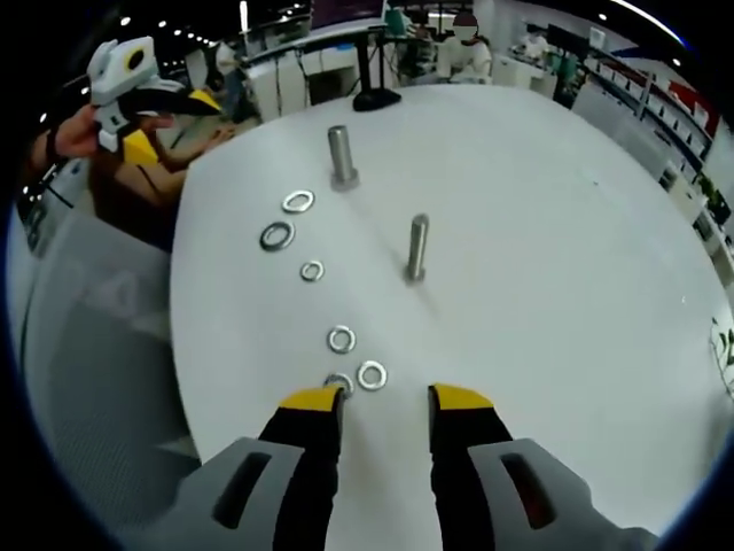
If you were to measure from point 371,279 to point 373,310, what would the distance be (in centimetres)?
2.5

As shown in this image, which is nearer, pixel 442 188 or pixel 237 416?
pixel 237 416

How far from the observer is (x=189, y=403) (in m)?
0.132

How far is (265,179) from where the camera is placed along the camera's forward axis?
27.0 cm

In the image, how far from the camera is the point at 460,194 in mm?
229

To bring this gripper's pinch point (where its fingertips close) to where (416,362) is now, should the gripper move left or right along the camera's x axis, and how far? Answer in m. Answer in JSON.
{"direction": "right", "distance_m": 0.022}

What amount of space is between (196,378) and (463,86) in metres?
0.836

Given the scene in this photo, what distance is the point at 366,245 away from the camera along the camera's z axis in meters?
0.200

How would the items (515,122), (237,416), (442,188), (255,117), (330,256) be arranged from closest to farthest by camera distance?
(237,416) < (330,256) < (442,188) < (515,122) < (255,117)

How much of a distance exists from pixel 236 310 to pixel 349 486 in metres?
0.155

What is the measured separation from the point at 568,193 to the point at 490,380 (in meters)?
0.276

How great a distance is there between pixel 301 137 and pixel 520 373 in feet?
1.360

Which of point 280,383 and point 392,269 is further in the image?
point 392,269

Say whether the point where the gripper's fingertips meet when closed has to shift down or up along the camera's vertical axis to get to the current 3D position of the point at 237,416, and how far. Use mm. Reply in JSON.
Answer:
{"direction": "down", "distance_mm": 34}

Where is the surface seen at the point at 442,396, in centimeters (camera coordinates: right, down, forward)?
(2.8, 4.9, 9.1)

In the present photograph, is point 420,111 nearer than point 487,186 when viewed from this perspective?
No

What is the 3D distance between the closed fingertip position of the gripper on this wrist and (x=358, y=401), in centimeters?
2.3

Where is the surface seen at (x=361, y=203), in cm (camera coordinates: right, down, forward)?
(-1.4, -7.3, 22.7)

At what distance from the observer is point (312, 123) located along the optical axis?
36.0 centimetres

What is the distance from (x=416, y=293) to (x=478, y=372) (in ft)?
0.234

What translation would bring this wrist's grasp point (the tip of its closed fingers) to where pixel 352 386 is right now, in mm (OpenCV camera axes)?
(-19, 5, 17)

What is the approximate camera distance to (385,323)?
0.537 ft

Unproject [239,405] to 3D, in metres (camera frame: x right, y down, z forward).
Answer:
(-0.097, 0.089, 0.135)

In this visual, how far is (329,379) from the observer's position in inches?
5.72

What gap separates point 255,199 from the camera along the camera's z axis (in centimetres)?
24.9

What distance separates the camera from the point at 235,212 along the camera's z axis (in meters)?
0.241

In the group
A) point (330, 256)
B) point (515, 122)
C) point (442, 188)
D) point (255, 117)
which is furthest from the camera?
point (255, 117)
